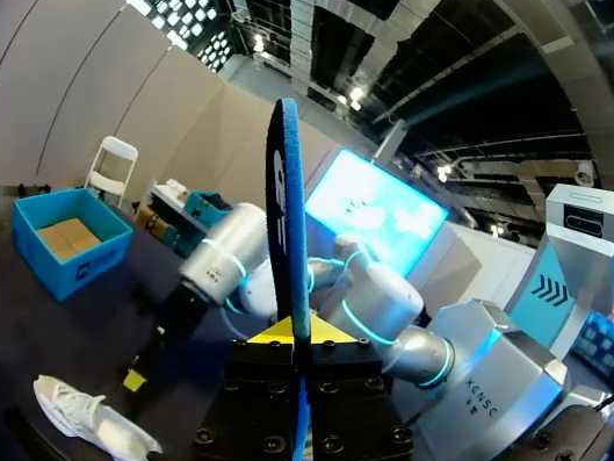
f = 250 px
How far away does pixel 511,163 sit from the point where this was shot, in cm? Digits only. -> 400.1
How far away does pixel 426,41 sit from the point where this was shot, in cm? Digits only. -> 286.4
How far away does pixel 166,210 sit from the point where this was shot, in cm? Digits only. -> 179.1
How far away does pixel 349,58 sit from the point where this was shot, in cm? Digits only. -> 465.6
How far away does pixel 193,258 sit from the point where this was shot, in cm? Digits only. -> 37.2
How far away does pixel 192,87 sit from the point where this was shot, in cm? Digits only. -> 210.5
